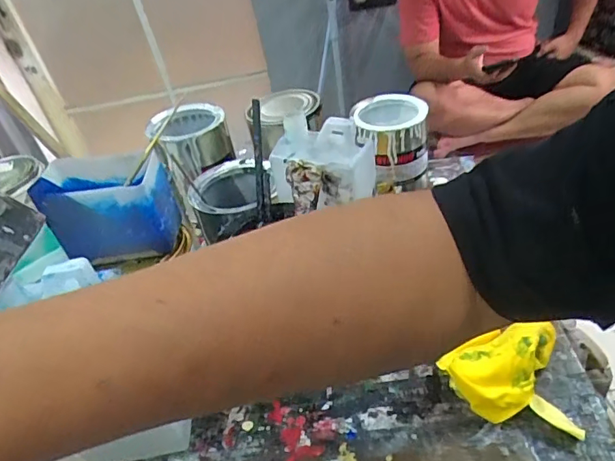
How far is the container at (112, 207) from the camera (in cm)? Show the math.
Edge pixels: (35, 206), (179, 207)
Physical size ≈ 13.1 cm
Apparent size = √((179 − 35)² + (207 − 206)²) = 144 px
Focal length ≈ 490 px
Depth = focal length × physical size / apparent size = 490 × 13.1 / 144 = 44.6 cm
